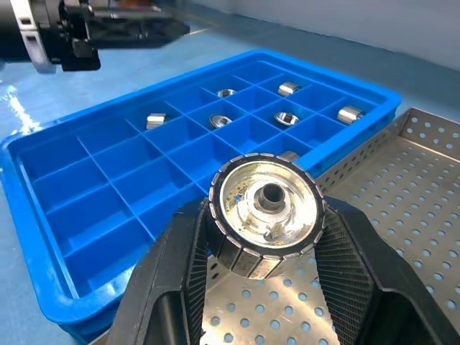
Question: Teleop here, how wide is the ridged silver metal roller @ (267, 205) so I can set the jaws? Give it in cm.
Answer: ~3.4 centimetres

